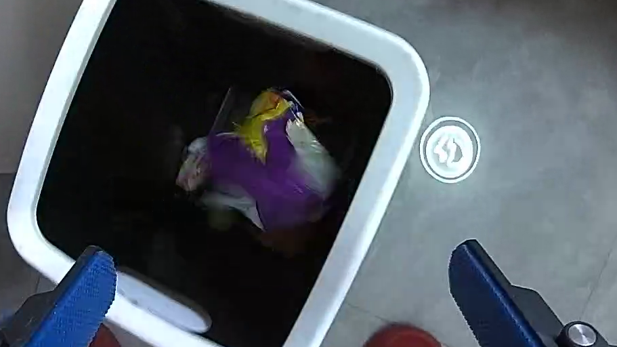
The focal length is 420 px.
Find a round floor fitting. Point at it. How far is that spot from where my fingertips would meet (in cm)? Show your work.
Where the fingertips would meet: pixel (285, 252), depth: about 12.9 cm
Round floor fitting: pixel (450, 149), depth: about 47.5 cm
Ahead = object depth - fingertip depth = 47.5 - 12.9 = 34.6 cm
Right of the fingertips: about 20.2 cm
Down from the fingertips: about -2.2 cm
Straight-line distance = sqrt(ahead^2 + right^2 + down^2) = sqrt(34.6^2 + 20.2^2 + (-2.2)^2) = 40.1 cm
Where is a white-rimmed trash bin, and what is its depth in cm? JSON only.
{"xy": [53, 125], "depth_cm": 22.7}
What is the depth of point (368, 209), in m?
0.20
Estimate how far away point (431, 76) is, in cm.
48.5
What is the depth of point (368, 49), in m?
0.20
